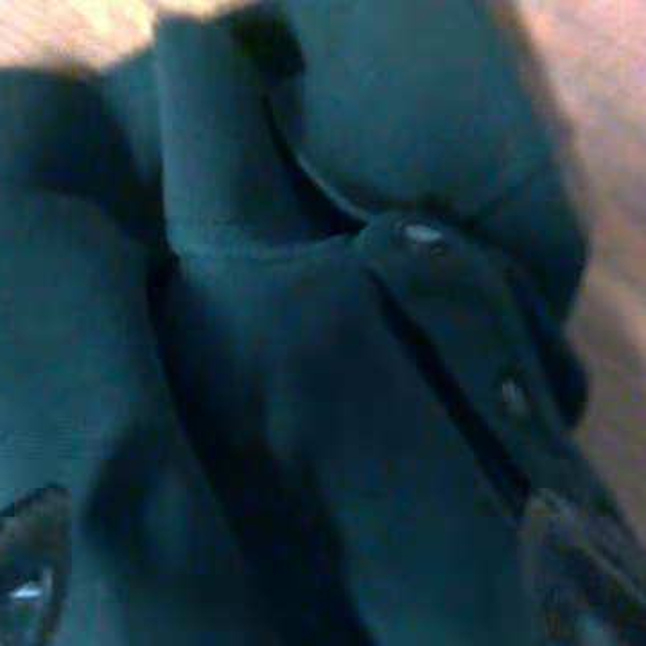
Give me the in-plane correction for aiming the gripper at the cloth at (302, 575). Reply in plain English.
Adjust 0.1 centimetres right and 1.8 centimetres down.
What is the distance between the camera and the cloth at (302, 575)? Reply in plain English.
It's 10.9 centimetres away.
